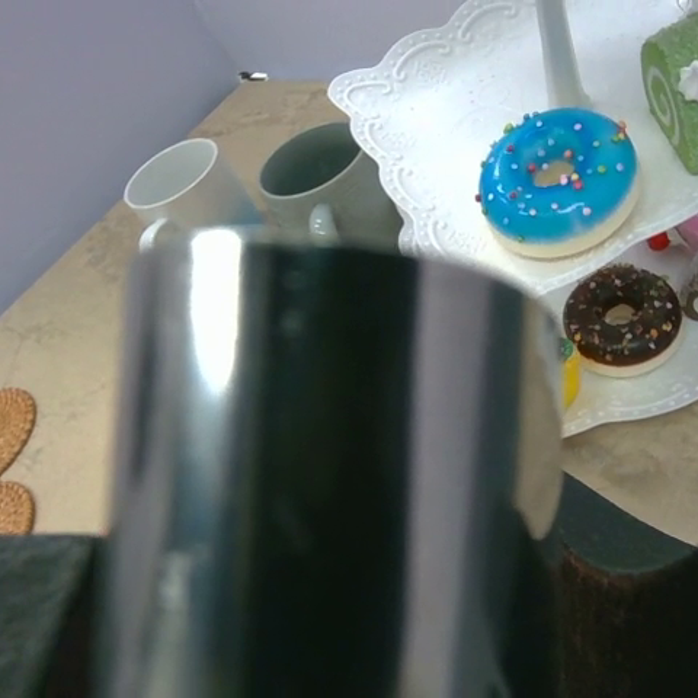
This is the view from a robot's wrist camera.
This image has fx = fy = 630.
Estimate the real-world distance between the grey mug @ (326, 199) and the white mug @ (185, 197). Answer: 5.1 inches.
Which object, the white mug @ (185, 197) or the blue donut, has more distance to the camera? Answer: The white mug.
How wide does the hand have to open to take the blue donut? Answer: 2.5 inches.
